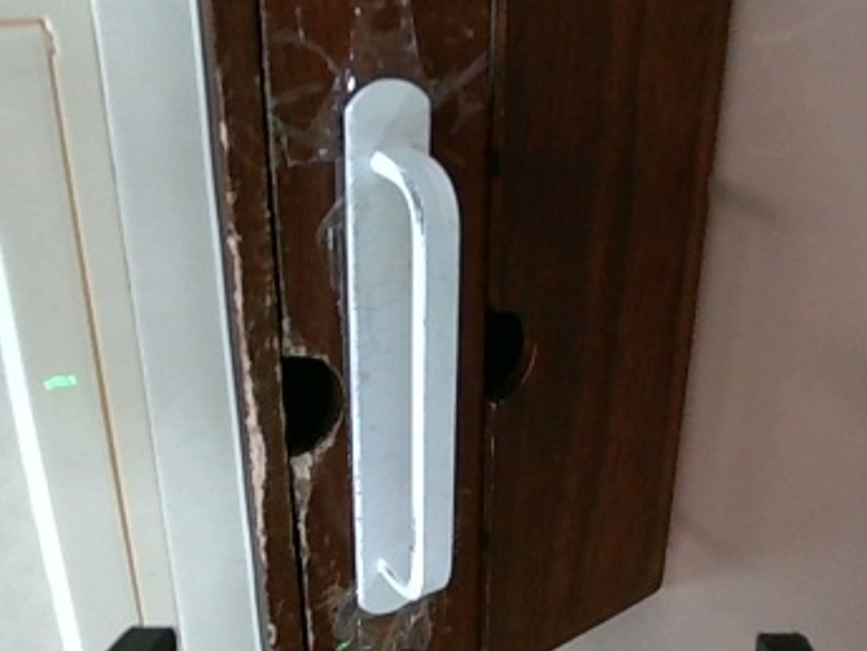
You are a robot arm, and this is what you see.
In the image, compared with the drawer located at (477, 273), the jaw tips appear lower.
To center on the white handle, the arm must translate left.
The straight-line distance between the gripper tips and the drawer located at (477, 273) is 206 millimetres.
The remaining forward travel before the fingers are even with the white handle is 177 millimetres.
